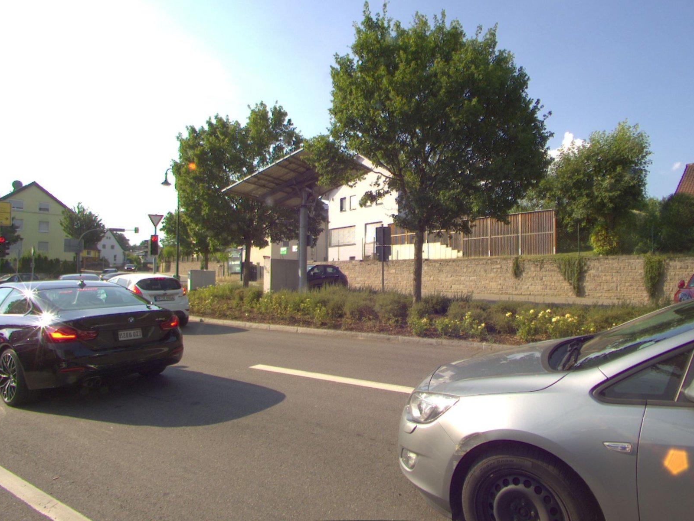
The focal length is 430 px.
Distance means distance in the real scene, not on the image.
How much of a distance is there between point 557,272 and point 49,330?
21703 millimetres

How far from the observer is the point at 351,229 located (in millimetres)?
42073

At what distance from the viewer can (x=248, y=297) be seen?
15064mm

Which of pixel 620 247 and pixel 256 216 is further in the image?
pixel 620 247

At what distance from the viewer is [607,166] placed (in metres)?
20.5

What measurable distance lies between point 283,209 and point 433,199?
10.6 meters

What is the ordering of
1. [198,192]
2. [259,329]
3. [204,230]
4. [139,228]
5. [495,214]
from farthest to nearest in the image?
[139,228]
[204,230]
[198,192]
[259,329]
[495,214]

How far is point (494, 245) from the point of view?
26.7 metres

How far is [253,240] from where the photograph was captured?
64.5 ft

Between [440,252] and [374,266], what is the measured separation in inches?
197

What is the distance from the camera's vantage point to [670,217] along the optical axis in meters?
18.7

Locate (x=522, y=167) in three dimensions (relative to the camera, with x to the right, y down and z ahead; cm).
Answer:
(385, -195, 921)

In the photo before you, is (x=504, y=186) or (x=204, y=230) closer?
(x=504, y=186)

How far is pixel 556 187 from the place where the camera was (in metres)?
20.1

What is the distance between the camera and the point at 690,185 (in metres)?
33.8

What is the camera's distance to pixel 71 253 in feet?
208

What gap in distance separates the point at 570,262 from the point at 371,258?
51.7ft

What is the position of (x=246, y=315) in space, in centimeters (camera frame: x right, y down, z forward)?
(-289, 153, 1243)

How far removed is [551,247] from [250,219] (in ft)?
54.6

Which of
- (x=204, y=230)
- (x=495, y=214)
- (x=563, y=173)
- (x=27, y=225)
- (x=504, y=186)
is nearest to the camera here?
(x=504, y=186)

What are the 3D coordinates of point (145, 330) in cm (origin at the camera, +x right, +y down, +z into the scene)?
(-253, 85, 544)

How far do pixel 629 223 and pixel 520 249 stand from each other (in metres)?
5.83
